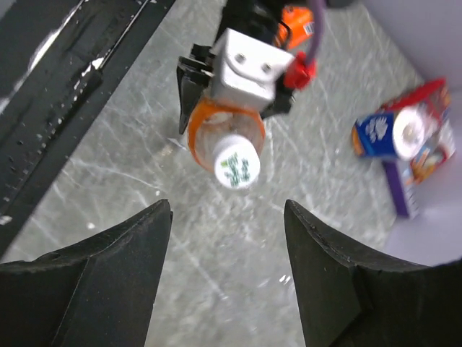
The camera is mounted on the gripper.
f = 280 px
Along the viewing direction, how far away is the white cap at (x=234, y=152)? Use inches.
6.8 in
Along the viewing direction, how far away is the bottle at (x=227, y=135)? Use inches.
7.7 in
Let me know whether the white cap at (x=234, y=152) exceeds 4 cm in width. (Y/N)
N
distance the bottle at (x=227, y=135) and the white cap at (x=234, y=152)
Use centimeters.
2.5 cm
